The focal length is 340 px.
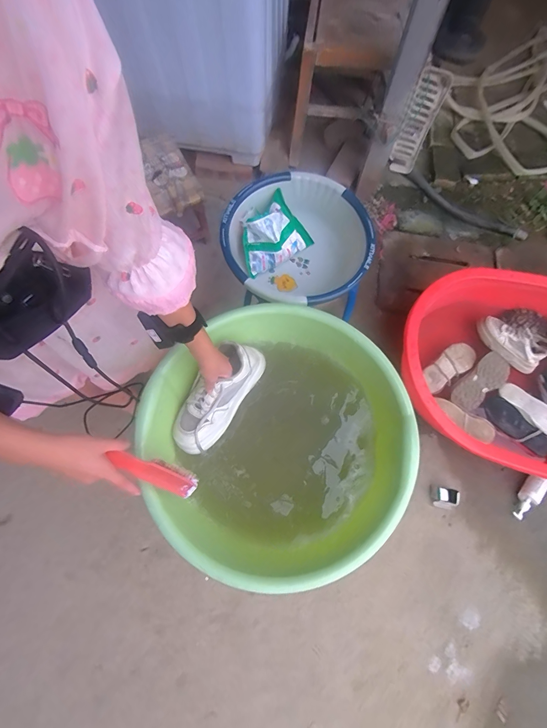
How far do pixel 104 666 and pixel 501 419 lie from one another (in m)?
1.499

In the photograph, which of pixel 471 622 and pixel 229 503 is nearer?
pixel 229 503

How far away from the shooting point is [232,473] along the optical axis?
0.665 metres

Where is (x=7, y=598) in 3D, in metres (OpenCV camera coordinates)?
(-0.854, 0.756, 1.097)

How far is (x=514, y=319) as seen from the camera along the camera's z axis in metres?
1.272

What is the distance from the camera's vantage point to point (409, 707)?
1.000m

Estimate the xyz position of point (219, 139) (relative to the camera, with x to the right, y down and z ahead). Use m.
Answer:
(-0.212, -0.889, 1.348)

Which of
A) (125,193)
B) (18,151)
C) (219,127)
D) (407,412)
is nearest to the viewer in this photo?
(18,151)

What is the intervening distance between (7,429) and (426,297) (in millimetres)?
1152

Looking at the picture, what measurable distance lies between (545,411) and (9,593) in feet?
6.169

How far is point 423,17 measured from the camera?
95.1 cm

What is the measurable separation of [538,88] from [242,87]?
173.1 centimetres

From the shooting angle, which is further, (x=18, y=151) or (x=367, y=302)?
(x=367, y=302)

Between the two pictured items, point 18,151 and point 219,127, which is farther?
point 219,127

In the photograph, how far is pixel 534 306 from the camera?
126.4 centimetres

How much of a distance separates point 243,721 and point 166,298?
1.247m

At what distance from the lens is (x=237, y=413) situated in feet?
2.320

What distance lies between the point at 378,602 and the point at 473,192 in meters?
1.727

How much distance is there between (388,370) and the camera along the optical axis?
62.6 cm

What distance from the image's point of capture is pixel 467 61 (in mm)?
1878

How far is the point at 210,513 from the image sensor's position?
643 millimetres

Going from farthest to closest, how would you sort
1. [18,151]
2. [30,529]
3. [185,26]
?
[30,529] > [185,26] > [18,151]

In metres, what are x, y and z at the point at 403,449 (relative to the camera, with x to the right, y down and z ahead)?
(0.230, 0.151, 0.606)
